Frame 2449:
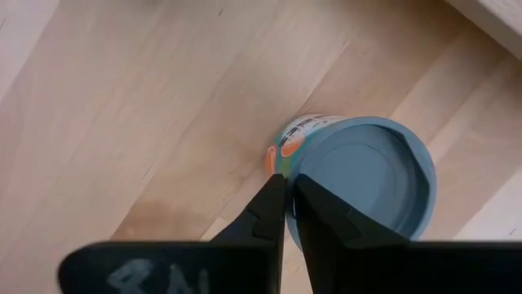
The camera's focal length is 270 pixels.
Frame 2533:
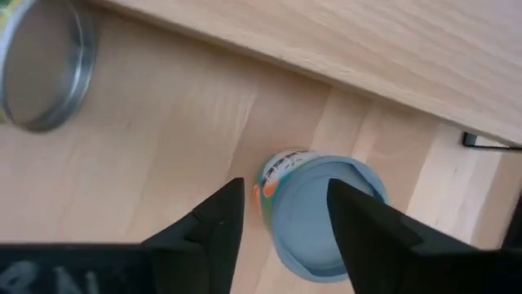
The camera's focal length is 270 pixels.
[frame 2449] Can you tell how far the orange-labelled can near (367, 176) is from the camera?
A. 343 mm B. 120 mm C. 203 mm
B.
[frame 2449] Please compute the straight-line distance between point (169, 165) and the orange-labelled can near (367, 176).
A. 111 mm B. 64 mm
A.
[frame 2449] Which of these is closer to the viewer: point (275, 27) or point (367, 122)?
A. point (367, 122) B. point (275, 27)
A.
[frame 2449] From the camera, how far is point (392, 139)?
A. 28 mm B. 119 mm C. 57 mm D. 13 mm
B.
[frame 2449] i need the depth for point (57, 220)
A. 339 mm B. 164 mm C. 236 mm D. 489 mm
B.
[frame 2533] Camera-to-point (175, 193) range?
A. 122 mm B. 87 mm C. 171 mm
C.
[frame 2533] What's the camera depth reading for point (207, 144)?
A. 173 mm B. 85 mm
A.
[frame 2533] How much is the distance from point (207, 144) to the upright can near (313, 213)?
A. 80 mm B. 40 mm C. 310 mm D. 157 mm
A.
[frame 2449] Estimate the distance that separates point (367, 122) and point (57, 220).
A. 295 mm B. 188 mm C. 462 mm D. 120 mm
B.
